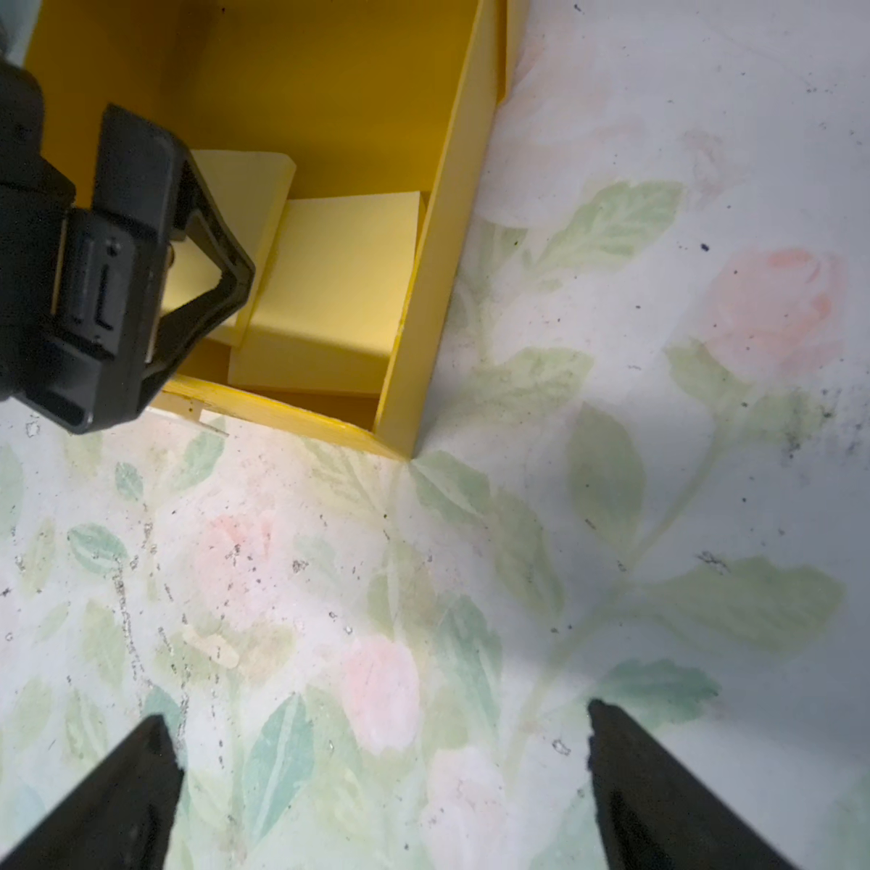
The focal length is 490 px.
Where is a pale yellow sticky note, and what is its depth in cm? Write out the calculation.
Position in the image: (326, 318)
Edge pixels: (303, 390), (349, 197)
Span in the image = √((349 - 303)² + (390 - 197)²) = 198 px
Real span ≈ 7.8 cm
Distance from the camera = focal length × real span / span in the image = 490 × 7.8 / 198 = 19.3 cm
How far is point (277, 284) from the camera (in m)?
0.209
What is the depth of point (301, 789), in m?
0.190
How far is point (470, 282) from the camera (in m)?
0.202
